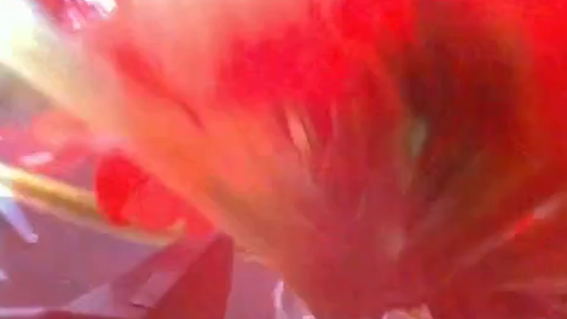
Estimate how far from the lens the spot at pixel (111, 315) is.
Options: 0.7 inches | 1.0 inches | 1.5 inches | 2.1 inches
2.1 inches
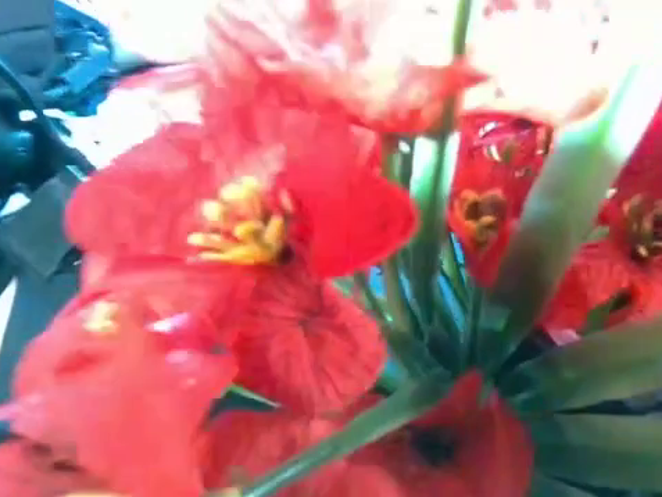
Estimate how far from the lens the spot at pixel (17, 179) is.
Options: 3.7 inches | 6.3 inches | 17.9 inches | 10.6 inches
10.6 inches
